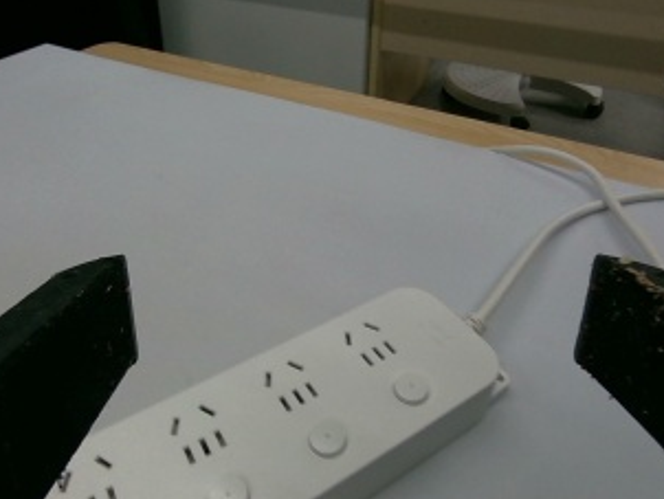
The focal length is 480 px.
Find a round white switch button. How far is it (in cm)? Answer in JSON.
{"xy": [231, 482], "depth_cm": 16.8}
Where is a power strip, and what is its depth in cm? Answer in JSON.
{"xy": [289, 436], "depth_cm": 18.3}
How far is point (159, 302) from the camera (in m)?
0.276
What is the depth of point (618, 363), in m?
0.083
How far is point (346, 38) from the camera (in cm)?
135.2
